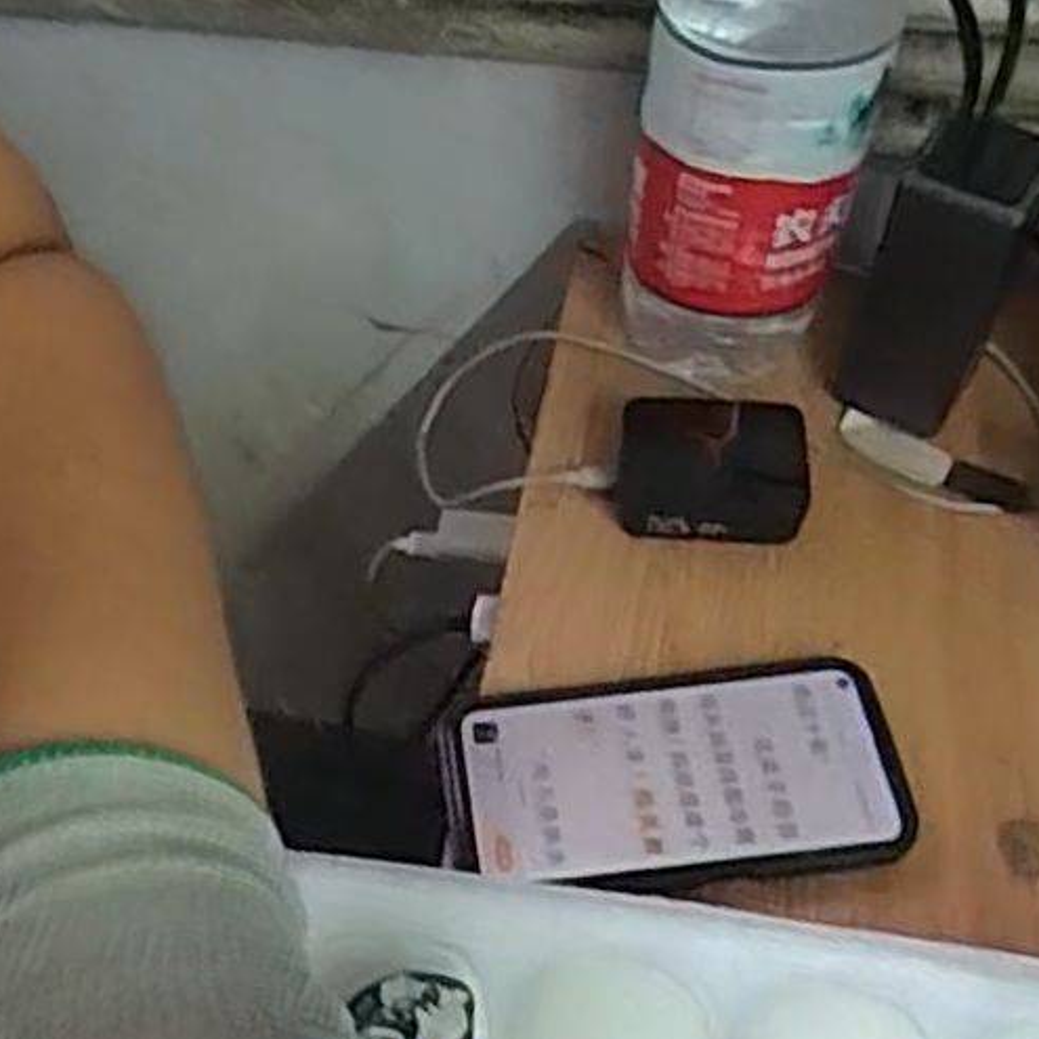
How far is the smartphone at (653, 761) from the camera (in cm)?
49.6
